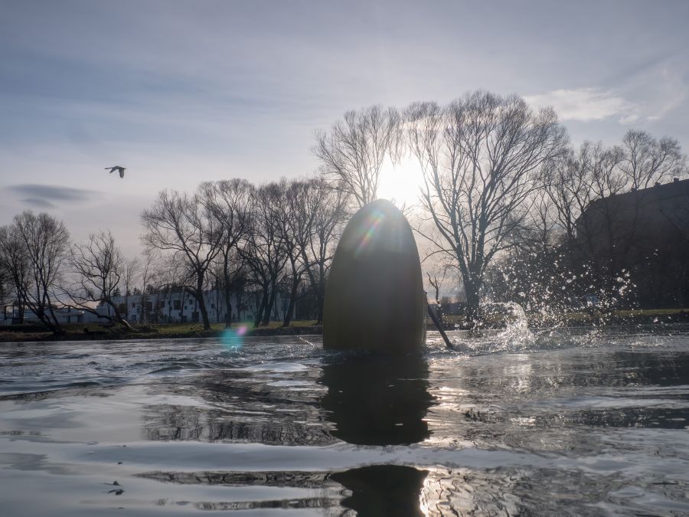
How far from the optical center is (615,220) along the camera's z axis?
154 feet

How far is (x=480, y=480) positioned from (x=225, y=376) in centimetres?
576

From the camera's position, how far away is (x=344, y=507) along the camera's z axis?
93.2 inches

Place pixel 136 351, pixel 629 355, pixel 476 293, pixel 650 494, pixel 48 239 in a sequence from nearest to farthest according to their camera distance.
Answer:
pixel 650 494, pixel 629 355, pixel 136 351, pixel 476 293, pixel 48 239

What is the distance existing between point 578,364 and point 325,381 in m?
4.37

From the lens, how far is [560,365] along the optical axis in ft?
27.9

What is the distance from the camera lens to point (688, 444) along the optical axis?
3.31m

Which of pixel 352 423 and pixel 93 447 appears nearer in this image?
pixel 93 447

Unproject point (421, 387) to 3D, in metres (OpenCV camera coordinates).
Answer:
(0.90, 1.51, 6.30)

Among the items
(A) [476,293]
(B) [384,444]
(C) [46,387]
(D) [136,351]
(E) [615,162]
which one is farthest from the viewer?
(E) [615,162]

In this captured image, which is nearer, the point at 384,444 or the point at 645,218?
the point at 384,444

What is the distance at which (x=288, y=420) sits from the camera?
4.39 m

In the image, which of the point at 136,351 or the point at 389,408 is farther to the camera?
the point at 136,351

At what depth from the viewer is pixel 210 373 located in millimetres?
8336

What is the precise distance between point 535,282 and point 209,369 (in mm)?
32481

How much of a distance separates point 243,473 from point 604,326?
2600 centimetres

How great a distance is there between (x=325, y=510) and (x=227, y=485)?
0.59 m

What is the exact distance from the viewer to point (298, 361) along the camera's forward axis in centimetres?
995

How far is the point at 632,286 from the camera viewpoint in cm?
4594

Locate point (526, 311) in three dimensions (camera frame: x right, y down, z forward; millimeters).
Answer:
(12547, 3645, 37125)

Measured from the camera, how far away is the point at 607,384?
618 cm

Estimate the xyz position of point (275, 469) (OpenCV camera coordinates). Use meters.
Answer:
(-0.38, 1.16, 2.96)

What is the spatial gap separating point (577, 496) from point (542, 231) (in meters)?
40.2
